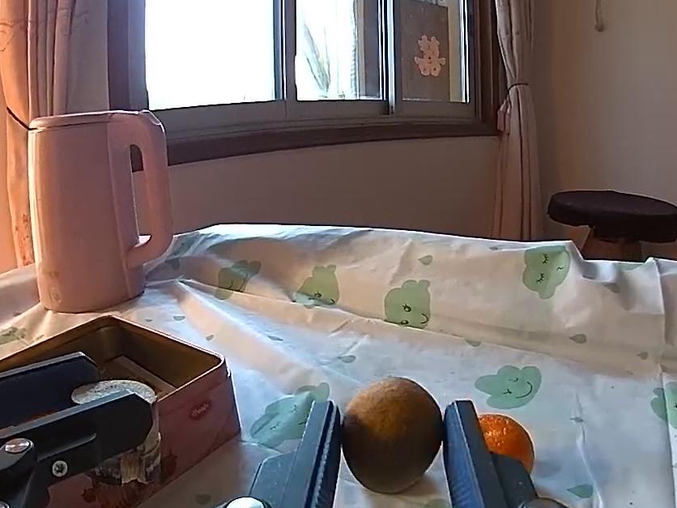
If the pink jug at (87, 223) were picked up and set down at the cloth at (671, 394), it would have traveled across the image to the right.
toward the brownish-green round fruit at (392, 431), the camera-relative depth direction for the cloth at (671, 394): closer
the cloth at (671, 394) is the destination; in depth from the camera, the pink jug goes closer
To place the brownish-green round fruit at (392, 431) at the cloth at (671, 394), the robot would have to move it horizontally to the right in the image.
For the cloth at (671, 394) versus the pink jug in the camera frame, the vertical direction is down.
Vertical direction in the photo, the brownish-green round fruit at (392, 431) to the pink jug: up.
